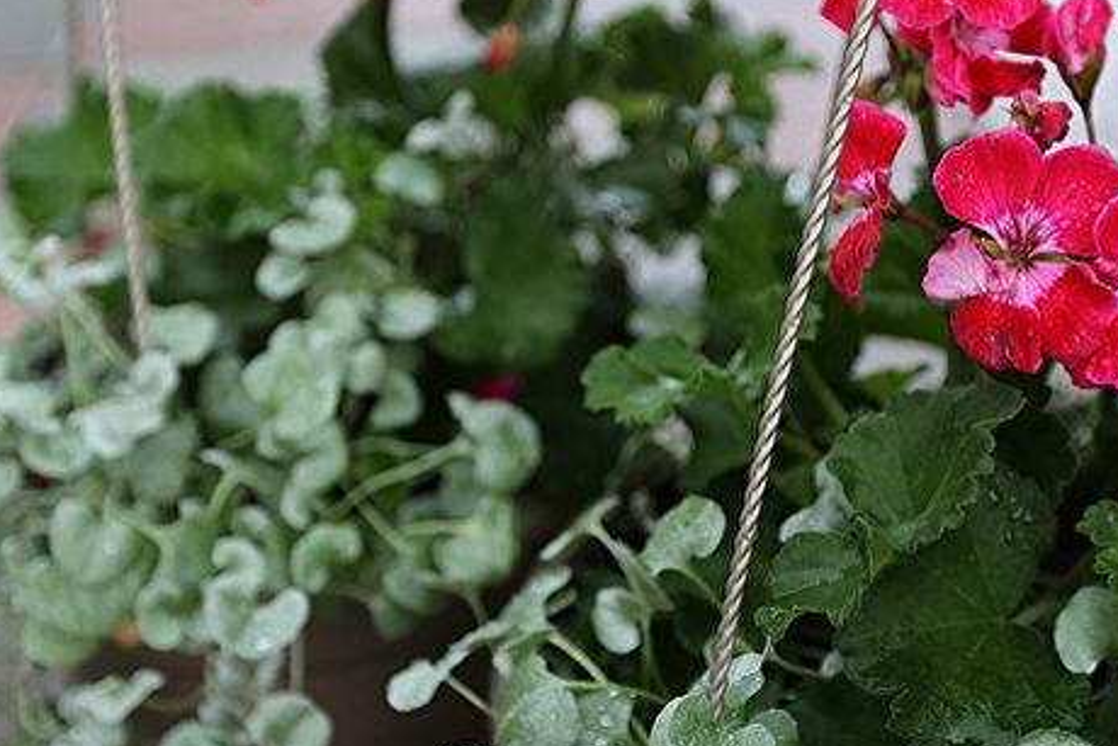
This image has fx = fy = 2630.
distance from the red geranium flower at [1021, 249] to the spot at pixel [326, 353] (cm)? 26.6 cm
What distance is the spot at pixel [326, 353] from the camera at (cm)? 80.8 cm
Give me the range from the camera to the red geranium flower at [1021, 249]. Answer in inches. 24.7 in
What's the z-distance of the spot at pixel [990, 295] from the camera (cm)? 62.4 cm
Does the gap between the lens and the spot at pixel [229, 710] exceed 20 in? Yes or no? yes
